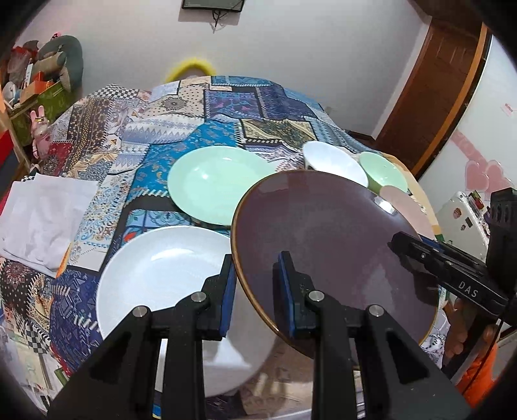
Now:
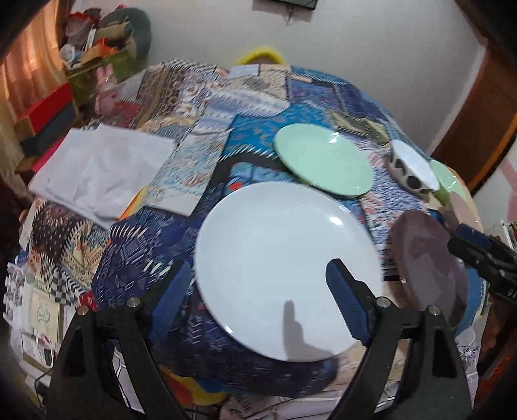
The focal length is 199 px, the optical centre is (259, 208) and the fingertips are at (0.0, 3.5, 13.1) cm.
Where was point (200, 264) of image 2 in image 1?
[100, 320]
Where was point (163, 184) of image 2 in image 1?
[80, 239]
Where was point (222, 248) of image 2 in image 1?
[115, 304]
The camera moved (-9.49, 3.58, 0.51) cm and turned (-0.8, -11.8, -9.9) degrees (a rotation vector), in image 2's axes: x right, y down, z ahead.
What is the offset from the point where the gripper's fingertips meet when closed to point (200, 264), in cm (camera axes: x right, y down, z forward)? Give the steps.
In image 1: (100, 320)
Lens distortion: too large to triangulate
Estimated depth ≈ 15.1 cm
Right of the camera ≈ -4.7 cm
Down from the camera ≈ 4.5 cm
Offset = (right, down, depth) - fingertips = (-4.7, 4.5, 15.1) - (0.0, 3.5, 13.1) = (-4.7, 1.0, 2.0) cm
Between the fingers? no
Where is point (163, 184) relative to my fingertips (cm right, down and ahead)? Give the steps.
In image 1: (80, 239)
Lens distortion: too large to triangulate
Estimated depth ≈ 25.5 cm
Right of the camera ≈ -13.4 cm
Down from the camera ≈ -3.4 cm
Offset = (right, down, depth) - fingertips = (-13.4, -3.4, 25.5) - (0.0, 3.5, 13.1) = (-13.4, -6.9, 12.4) cm
Between the fingers? no
